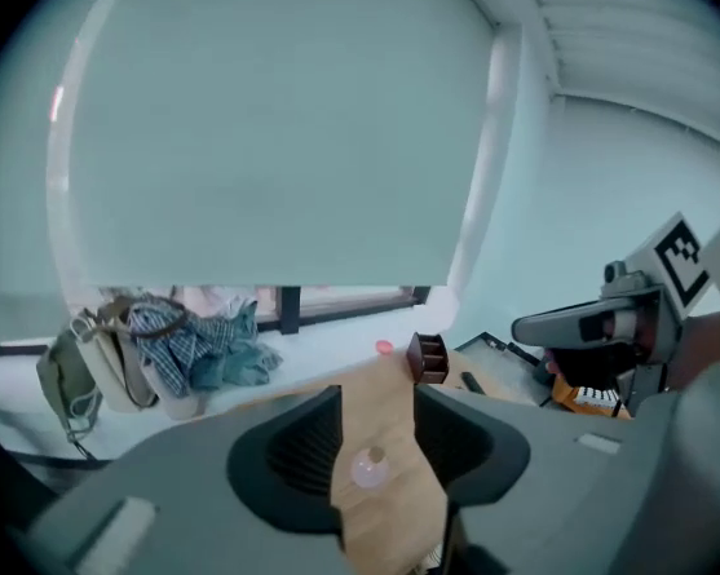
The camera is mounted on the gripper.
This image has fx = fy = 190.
Please compute the straight-line distance between the surface at (379, 354) and the container seen at (369, 469). Use metres. No need to be exact. Leave out the unit.
0.49

Range to the container seen at (369, 469) in metres? No need to be exact. Leave out the unit.
0.33

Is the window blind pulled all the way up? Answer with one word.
No

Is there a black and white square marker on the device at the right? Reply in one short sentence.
Yes, the device at the right has a black and white square marker on it.

Please report the distance between the lens and the surface at (250, 366). Use metres. No need to be exact. Leave out the unit.
0.54

What distance separates the surface at (423, 194) from the camera in metres? No need to be exact. Leave out the unit.
0.81

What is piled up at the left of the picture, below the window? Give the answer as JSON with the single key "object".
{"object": "clothes and bags"}

